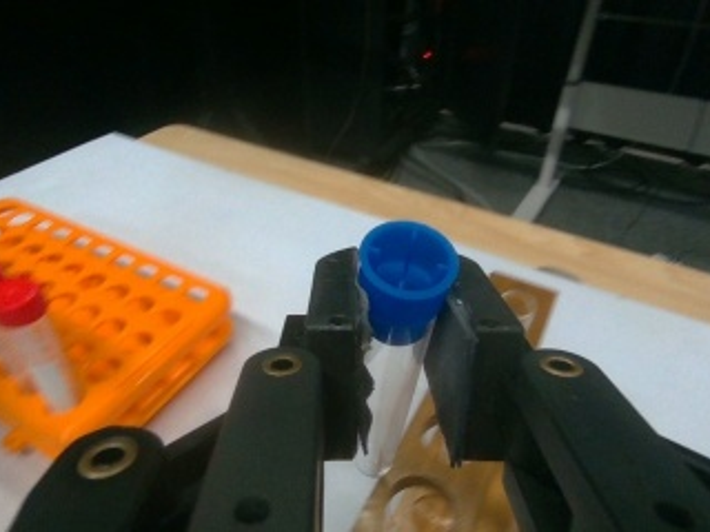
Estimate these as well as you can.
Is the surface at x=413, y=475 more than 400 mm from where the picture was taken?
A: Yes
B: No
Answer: B
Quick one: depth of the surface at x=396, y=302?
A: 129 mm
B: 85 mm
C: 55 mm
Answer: B
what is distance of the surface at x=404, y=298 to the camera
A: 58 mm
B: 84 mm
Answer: B
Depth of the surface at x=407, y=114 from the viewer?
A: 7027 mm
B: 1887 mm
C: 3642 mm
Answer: B
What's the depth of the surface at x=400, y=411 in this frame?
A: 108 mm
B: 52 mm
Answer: A
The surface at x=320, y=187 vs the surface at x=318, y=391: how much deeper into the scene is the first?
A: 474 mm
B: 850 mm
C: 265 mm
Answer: A
